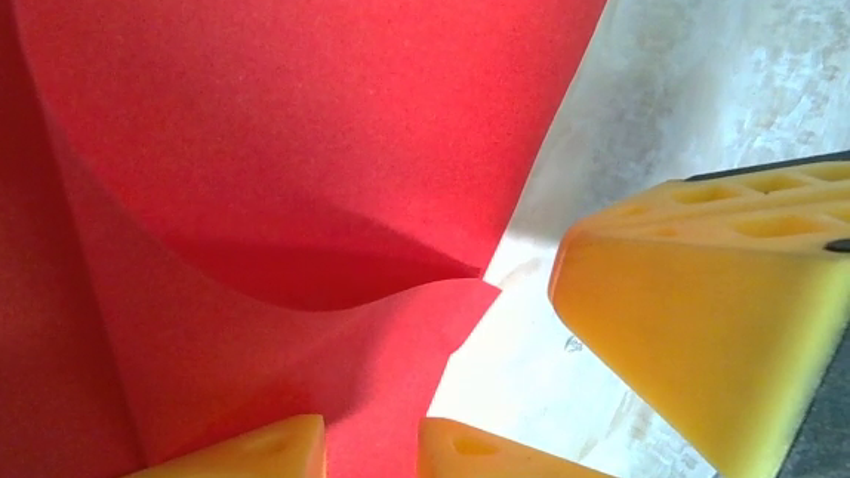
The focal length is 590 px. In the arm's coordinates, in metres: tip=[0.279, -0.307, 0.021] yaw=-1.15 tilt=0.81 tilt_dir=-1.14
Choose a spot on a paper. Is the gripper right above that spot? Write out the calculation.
Paper: at (317, 79)
Going straight down, the gripper lands at: (340, 421)
Gap right in the image: about -0.001 m
Gap up in the image: about 0.057 m
Image right, in the arm's axes = (cos(yaw), sin(yaw)) = (cos(-1.15), sin(-1.15)) = (0.408, -0.913)
Image up, in the arm's axes = (-sin(yaw), cos(yaw)) = (0.913, 0.408)
Move = gap right * image right + gap up * image up = -0.001 * (0.408, -0.913) + 0.057 * (0.913, 0.408) = (0.052, 0.024) m
Goal = tip + move = (0.279, -0.307) + (0.052, 0.024) = (0.331, -0.283) m
Distance to move = sqrt(0.052^2 + 0.024^2) = 0.057 m
Lined up (within 0.02 m)? 0.057 >= 0.02, so no
